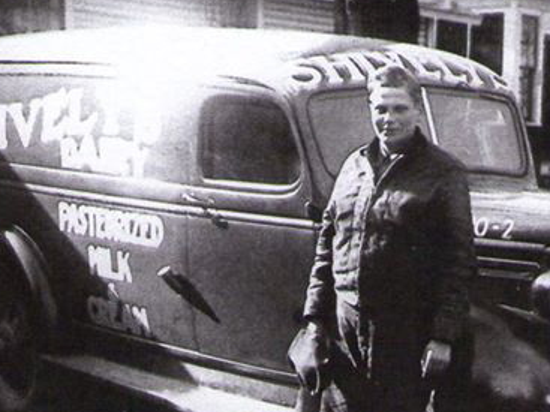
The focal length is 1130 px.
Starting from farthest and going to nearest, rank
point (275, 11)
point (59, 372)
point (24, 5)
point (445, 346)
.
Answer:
point (275, 11) → point (24, 5) → point (59, 372) → point (445, 346)

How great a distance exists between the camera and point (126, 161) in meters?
6.22

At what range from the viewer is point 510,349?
4.45m

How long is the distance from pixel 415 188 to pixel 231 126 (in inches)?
73.8

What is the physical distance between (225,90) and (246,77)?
0.52ft

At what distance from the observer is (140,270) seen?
6.12 meters

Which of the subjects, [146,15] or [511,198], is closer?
[511,198]

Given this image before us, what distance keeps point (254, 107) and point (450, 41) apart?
13.5 meters

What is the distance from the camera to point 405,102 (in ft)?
13.3

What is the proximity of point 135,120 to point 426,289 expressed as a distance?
8.60 feet

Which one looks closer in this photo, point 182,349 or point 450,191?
point 450,191

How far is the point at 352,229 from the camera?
13.5 ft

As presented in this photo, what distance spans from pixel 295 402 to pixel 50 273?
2.19 metres

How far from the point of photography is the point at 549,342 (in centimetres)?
463

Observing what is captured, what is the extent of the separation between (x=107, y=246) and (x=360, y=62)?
71.9 inches

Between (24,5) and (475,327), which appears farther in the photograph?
(24,5)

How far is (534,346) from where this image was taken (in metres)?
4.56

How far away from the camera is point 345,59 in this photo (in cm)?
559

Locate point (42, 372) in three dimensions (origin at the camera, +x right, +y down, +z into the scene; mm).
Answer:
(-1389, 995, 6718)

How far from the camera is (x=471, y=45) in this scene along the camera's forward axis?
2049 cm

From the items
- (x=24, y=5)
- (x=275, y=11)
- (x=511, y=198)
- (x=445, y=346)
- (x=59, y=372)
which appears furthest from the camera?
(x=275, y=11)

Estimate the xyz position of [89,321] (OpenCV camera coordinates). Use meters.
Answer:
(-1.09, 0.68, 6.61)

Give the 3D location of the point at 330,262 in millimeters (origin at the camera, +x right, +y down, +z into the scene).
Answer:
(211, 217, 4287)
